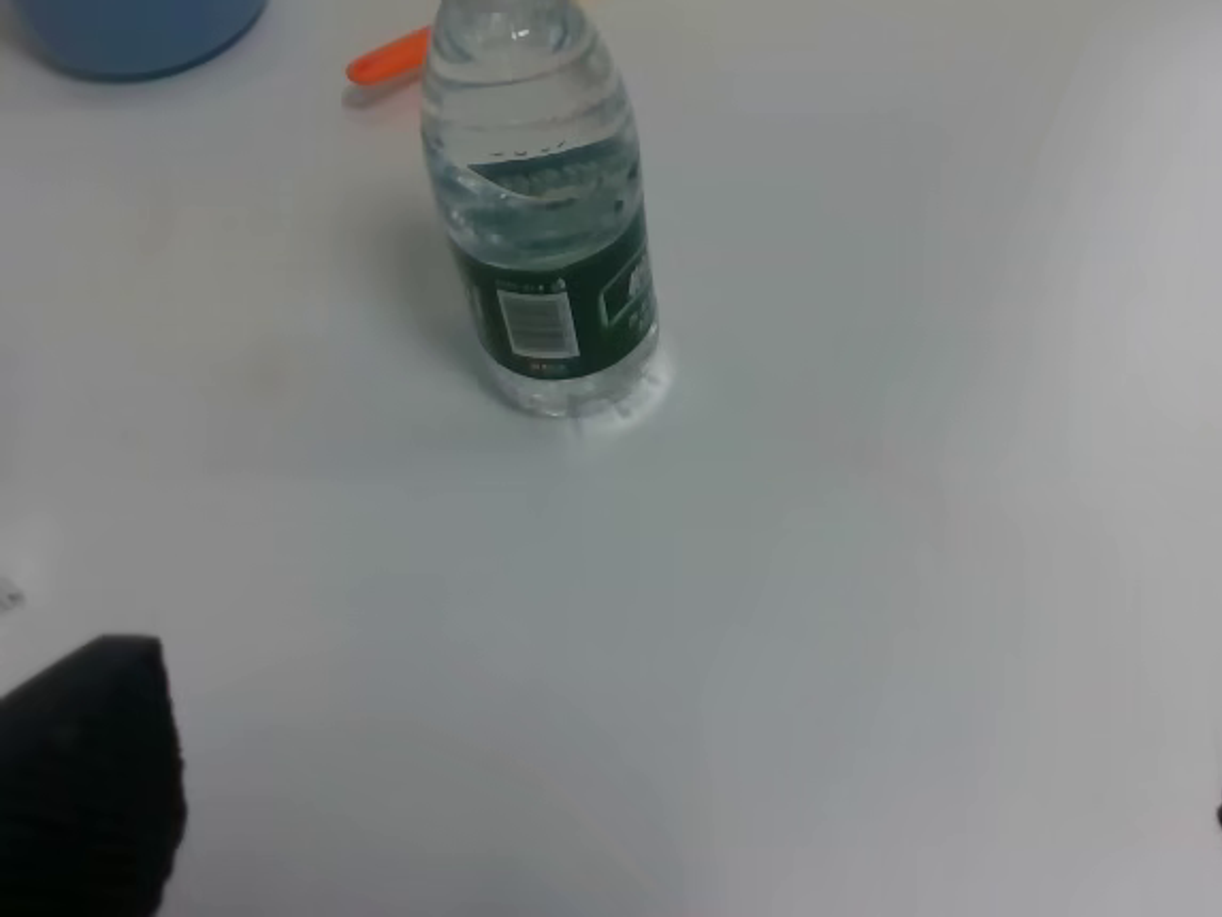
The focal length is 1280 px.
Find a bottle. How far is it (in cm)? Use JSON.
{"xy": [527, 122], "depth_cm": 33.3}
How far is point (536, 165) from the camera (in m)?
0.341
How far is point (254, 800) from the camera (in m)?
0.364
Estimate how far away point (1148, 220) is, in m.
0.471
